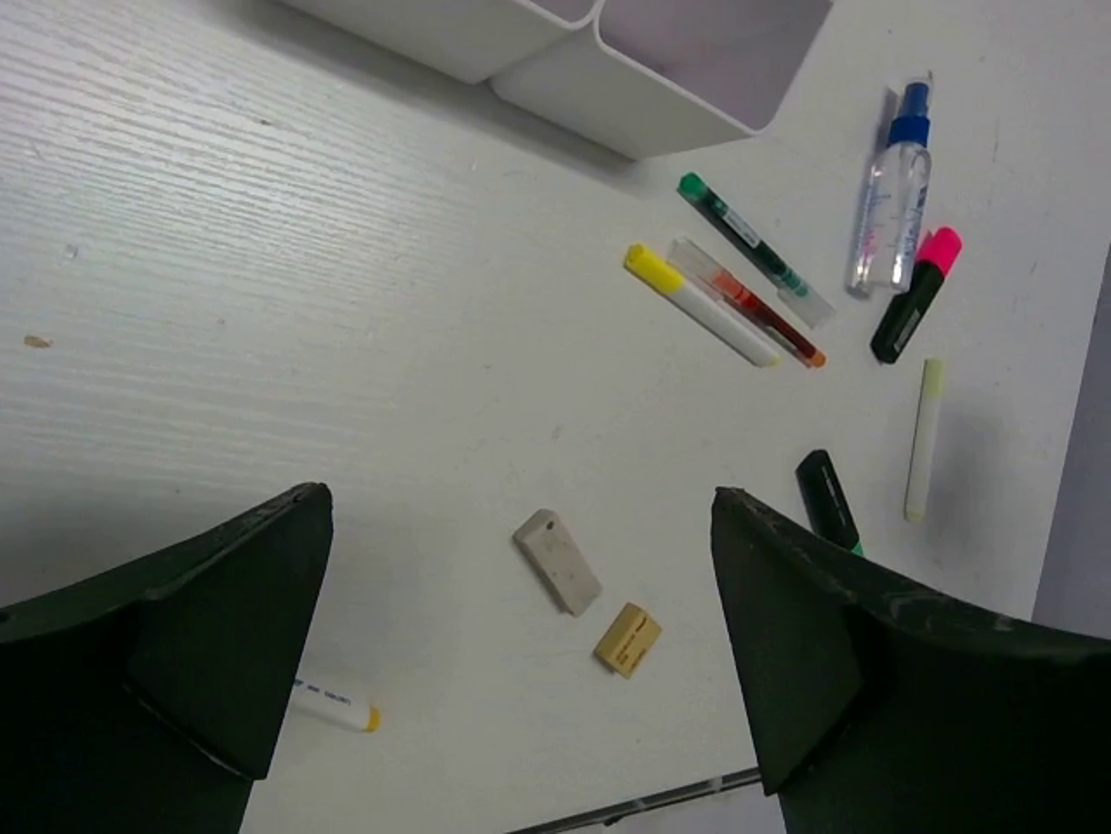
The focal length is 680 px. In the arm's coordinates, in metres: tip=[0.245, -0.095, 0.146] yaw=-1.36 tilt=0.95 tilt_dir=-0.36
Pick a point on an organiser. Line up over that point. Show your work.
Organiser: pixel (660, 103)
Where the gripper would land: (318, 430)
Gap right in the picture ≈ 0.114 m
Gap up in the picture ≈ 0.122 m
Picture right, in the arm's axes = (cos(yaw), sin(yaw)) = (cos(-1.36), sin(-1.36)) = (0.209, -0.978)
Picture up, in the arm's axes = (-sin(yaw), cos(yaw)) = (0.978, 0.209)
Move = gap right * picture right + gap up * picture up = 0.114 * (0.209, -0.978) + 0.122 * (0.978, 0.209) = (0.143, -0.086) m
New position = tip + move = (0.245, -0.095) + (0.143, -0.086) = (0.388, -0.181) m
Distance to move = sqrt(0.143^2 + (-0.086)^2) = 0.167 m
Already lined up (within 0.02 m)? 0.167 >= 0.02, so no
